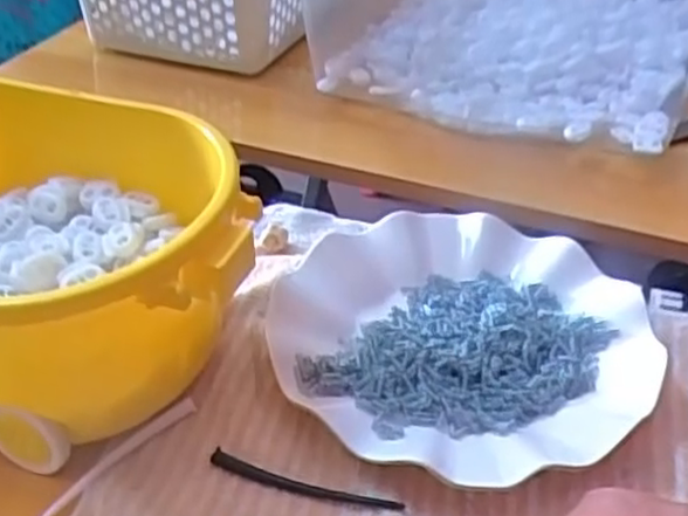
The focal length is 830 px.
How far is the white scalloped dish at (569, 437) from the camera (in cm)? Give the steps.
Endpoints: (269, 350), (667, 350)
Real size ≈ 19.9 cm
Apparent size = 667 - 269 = 398 px
Distance = focal length × real size / apparent size = 830 × 19.9 / 398 = 41.5 cm
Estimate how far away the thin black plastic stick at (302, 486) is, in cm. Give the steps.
Endpoints: (211, 453), (402, 510)
Real size ≈ 8.5 cm
Apparent size = √((402 - 211)² + (510 - 453)²) = 199 px
Distance = focal length × real size / apparent size = 830 × 8.5 / 199 = 35.5 cm
